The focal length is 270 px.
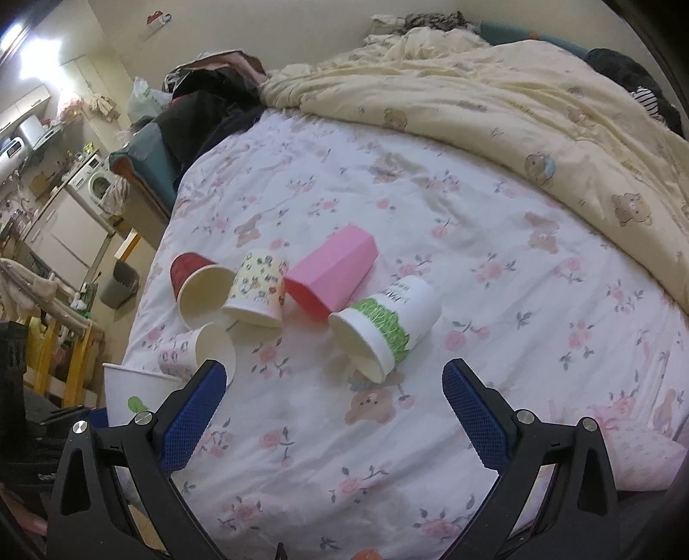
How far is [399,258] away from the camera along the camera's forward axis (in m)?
0.31

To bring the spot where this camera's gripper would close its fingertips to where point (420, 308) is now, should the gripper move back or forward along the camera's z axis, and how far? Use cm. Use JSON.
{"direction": "forward", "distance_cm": 8.2}

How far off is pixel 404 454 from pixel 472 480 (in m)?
0.06

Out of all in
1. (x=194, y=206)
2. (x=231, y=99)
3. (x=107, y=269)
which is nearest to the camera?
(x=194, y=206)

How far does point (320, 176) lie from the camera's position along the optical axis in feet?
1.46

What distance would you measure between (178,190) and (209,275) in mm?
456

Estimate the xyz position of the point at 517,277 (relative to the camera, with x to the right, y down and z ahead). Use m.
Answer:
(0.197, -0.010, 0.236)

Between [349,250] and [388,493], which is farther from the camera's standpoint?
[349,250]

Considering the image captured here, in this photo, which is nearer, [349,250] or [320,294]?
[320,294]

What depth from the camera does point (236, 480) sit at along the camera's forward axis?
19.5 centimetres

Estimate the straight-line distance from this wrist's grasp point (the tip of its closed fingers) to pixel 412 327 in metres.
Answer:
0.10

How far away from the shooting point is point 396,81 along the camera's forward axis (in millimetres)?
439

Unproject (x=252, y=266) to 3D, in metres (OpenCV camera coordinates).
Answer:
(-0.085, -0.022, 0.267)

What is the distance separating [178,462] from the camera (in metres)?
0.06

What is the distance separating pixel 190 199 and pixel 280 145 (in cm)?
24.3

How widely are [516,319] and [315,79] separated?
0.79 meters

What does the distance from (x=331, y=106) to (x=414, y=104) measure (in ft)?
0.78

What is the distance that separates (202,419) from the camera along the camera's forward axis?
0.09 m

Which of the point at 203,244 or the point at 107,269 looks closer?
the point at 203,244

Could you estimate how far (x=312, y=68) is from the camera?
0.89m

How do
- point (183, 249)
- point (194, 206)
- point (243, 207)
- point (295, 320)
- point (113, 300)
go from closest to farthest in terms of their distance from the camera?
point (295, 320) → point (183, 249) → point (243, 207) → point (194, 206) → point (113, 300)

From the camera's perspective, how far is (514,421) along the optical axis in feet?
0.20

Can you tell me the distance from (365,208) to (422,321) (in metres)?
0.22

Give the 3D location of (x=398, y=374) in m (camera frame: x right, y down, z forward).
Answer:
(0.058, 0.079, 0.227)

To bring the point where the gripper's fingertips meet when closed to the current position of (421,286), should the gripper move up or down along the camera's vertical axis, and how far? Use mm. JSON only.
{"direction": "up", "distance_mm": 37}

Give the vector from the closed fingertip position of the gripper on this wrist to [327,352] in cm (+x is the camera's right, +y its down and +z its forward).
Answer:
(-0.8, 3.0, 13.5)

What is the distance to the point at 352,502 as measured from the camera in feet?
0.52
